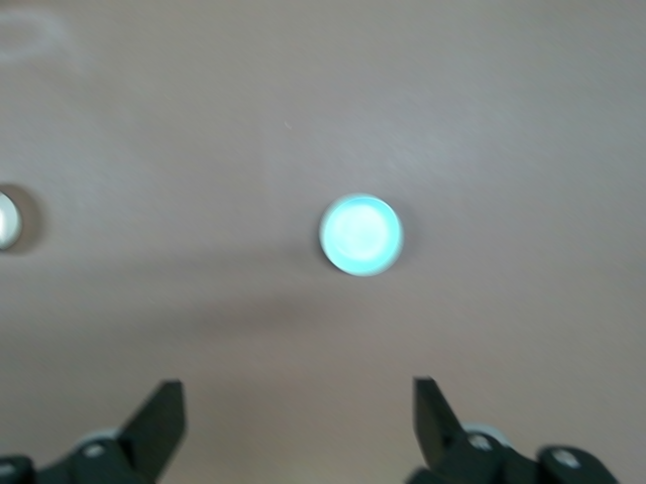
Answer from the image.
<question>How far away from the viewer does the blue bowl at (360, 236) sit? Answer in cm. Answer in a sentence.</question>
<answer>I'd say 62.8 centimetres.</answer>
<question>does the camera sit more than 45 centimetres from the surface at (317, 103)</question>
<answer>Yep</answer>
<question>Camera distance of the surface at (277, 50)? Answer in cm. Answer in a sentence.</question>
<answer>It's about 60.0 centimetres away.</answer>
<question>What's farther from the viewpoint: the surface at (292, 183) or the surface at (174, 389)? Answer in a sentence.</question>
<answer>The surface at (292, 183) is further.</answer>
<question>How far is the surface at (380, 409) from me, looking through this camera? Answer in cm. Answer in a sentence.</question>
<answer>I'd estimate 66.9 centimetres.</answer>
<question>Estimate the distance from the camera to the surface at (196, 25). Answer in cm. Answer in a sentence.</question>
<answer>It's about 60.0 centimetres away.</answer>
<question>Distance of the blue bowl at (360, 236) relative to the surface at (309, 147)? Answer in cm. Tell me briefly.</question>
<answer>Approximately 16.3 centimetres.</answer>
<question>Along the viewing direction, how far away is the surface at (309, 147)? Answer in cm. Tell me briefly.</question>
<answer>61.9 centimetres or so.</answer>
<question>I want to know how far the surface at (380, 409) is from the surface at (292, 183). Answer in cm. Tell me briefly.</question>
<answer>Looks like 41.3 centimetres.</answer>
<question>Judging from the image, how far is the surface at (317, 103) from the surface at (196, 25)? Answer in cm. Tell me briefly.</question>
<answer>Around 22.2 centimetres, point to point.</answer>
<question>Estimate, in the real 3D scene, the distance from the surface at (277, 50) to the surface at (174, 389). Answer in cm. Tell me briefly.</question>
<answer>Roughly 57.6 centimetres.</answer>
